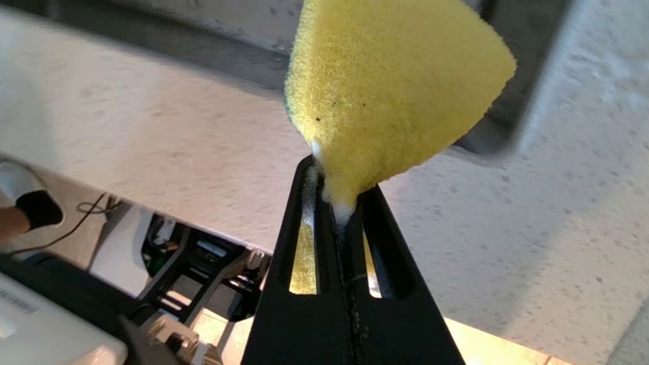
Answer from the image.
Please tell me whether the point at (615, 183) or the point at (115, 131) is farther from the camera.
point at (115, 131)
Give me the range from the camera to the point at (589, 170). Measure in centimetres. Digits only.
23.7
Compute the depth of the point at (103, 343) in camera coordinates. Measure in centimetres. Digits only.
34.6
